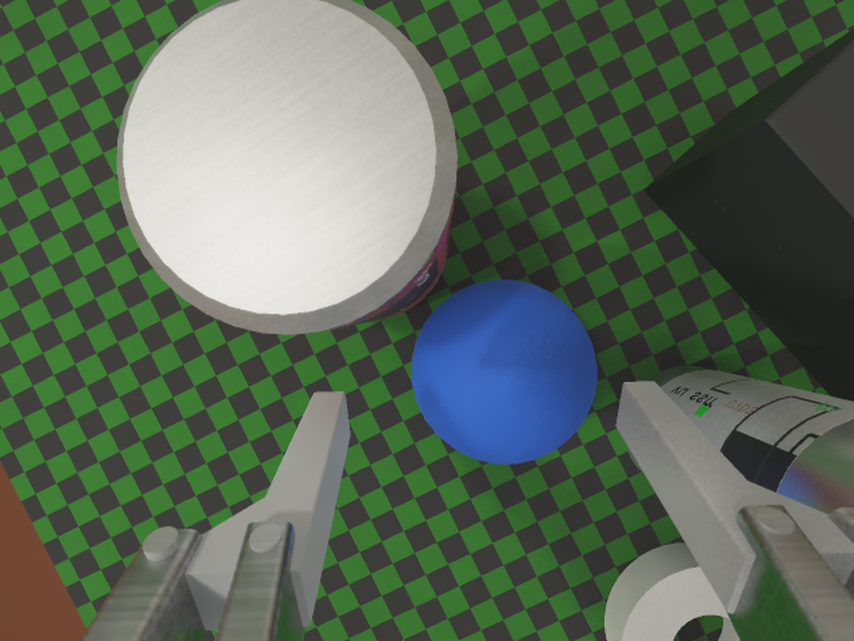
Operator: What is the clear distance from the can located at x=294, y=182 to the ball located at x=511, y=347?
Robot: 0.3 inches
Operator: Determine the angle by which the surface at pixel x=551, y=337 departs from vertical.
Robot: 55°
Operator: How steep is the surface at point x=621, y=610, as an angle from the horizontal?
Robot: 90°
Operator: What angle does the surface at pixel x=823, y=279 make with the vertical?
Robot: 0°
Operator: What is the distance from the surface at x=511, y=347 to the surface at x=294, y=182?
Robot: 3.3 inches
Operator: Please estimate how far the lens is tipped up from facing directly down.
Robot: 2°
